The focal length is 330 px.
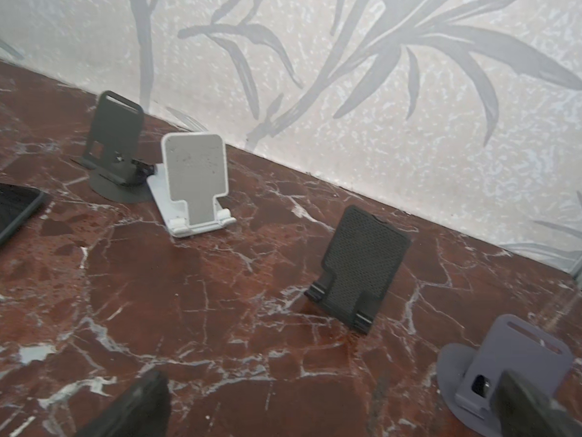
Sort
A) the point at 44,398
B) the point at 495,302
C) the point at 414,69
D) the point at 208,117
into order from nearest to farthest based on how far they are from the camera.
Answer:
the point at 44,398 < the point at 495,302 < the point at 414,69 < the point at 208,117

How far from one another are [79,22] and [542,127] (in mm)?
761

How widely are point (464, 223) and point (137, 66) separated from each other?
2.046 ft

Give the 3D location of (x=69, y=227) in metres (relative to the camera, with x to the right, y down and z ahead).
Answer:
(-0.220, 0.007, 0.361)

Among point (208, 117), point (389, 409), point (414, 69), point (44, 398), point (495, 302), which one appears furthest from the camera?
point (208, 117)

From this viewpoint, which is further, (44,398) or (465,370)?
(465,370)

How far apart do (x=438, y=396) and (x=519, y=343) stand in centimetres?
8.8

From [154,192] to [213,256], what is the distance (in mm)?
113

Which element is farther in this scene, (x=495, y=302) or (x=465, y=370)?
(x=495, y=302)

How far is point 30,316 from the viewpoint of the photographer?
28.6 cm

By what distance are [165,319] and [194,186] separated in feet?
0.432

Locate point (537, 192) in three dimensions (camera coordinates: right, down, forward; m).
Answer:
(0.396, -0.038, 0.483)

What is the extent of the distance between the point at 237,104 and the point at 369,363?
17.23 inches

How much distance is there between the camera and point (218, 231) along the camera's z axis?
1.312 feet

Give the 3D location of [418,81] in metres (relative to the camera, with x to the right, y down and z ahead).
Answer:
(0.191, -0.192, 0.463)

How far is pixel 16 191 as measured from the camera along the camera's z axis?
37.0 centimetres

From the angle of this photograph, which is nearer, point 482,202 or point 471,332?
point 471,332

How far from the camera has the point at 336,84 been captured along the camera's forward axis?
0.502 m

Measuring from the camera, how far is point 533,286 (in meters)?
0.443

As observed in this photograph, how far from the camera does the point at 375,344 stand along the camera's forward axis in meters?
0.322

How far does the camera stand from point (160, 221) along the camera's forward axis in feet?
1.296

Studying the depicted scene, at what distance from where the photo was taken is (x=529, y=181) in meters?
0.480

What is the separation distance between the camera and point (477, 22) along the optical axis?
40.4 centimetres
